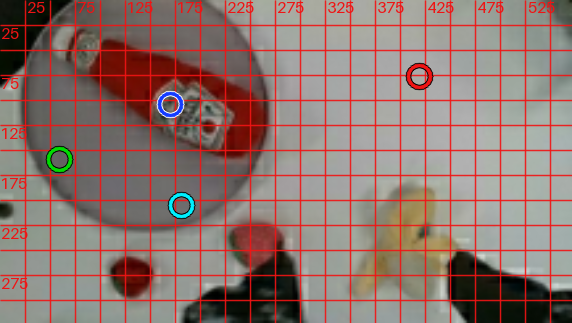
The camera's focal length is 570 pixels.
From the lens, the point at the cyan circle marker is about 563 millimeters away.
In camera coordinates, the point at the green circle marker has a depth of 552 millimeters.
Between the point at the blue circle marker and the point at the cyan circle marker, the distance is 107 millimeters.
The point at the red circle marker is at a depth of 587 millimeters.
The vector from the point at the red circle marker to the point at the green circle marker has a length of 369 millimeters.
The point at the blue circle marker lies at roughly 515 millimeters from the camera.
